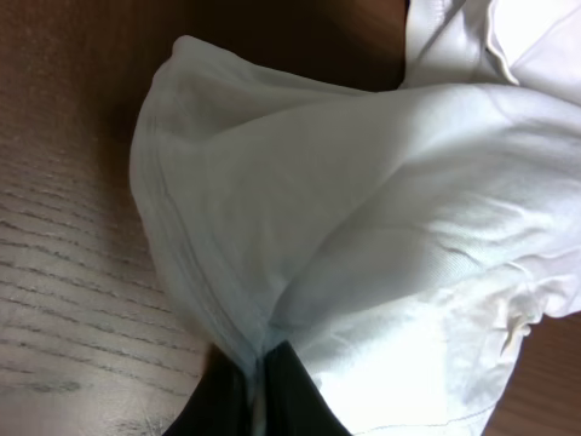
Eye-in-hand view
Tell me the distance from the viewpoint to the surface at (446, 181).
17.4 cm.
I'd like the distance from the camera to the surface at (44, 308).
13.8 cm.
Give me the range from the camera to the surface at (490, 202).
18.1 cm.
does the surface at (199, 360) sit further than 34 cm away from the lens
No.
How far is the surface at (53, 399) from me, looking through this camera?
14.5 cm.
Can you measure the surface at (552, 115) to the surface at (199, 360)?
19.4 cm.
